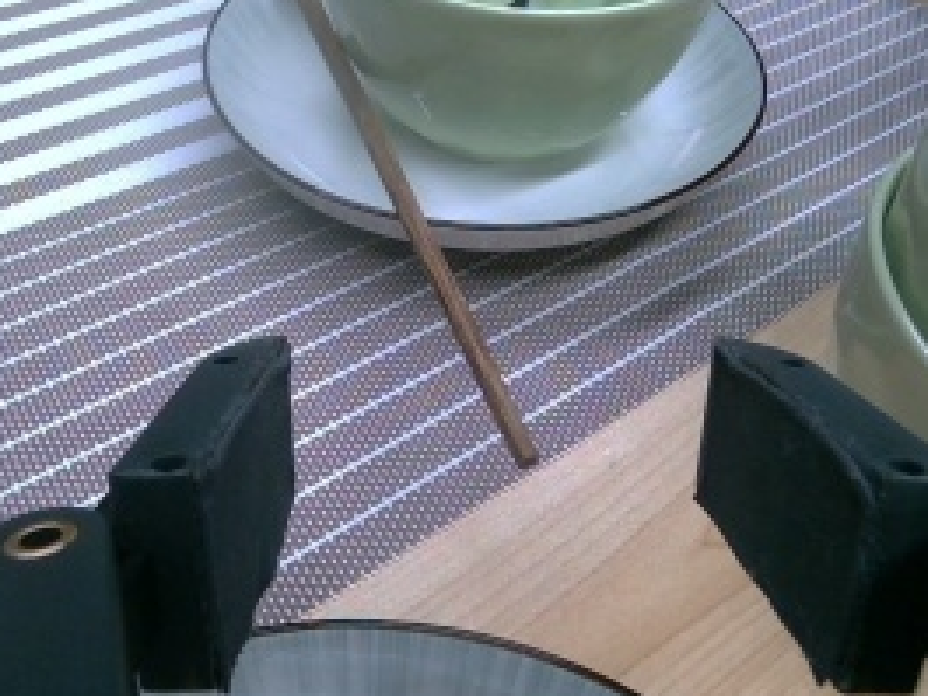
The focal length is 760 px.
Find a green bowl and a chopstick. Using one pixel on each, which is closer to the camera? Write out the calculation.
Green bowl: pixel (502, 78), depth ≈ 19.5 cm
Chopstick: pixel (344, 75), depth ≈ 22.0 cm
Comparison: 19.5 < 22.0
Closer: green bowl
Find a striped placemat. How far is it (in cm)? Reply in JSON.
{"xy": [19, 232], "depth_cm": 22.9}
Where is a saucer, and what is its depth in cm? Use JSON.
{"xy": [565, 201], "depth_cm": 23.6}
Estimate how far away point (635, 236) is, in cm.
23.9
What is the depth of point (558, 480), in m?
0.18
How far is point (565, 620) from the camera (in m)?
0.16
